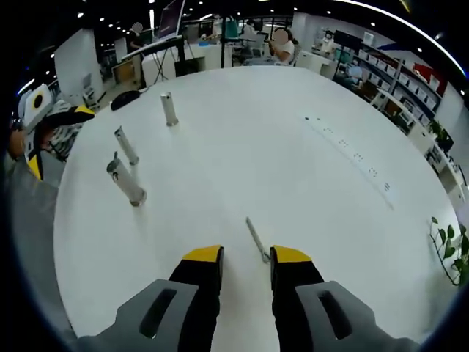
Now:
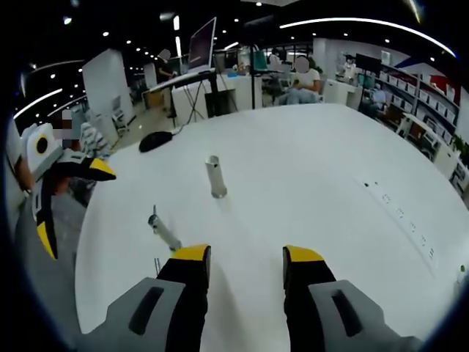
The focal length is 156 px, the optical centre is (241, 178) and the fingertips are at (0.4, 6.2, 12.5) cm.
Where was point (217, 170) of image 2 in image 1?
[169, 101]
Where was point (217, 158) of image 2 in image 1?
[172, 94]
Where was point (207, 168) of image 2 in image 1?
[162, 101]
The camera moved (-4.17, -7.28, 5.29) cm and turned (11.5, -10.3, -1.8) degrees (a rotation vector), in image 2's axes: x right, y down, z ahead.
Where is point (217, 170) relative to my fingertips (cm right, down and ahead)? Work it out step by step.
In image 1: (169, 101)
Lens distortion: too large to triangulate
Estimated depth ~ 21.0 cm
Right of the camera ~ -3.4 cm
Down from the camera ~ -1.2 cm
From the fingertips = (right, down, depth) - fingertips = (-3.4, -1.2, 21.0) - (0.4, 6.2, 12.5) = (-3.8, -7.4, 8.5) cm
Between the fingers? no
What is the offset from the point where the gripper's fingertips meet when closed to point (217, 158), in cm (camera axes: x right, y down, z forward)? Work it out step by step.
In image 1: (172, 94)
Lens distortion: too large to triangulate
Estimated depth ~ 20.7 cm
Right of the camera = (x - centre x) * depth / focal length = (217 - 241) * 20.7 / 156 = -3.2 cm
Down from the camera = (y - centre y) * depth / focal length = (158 - 178) * 20.7 / 156 = -2.7 cm
From the fingertips = (right, down, depth) - fingertips = (-3.2, -2.7, 20.7) - (0.4, 6.2, 12.5) = (-3.6, -8.9, 8.2) cm
Between the fingers? no
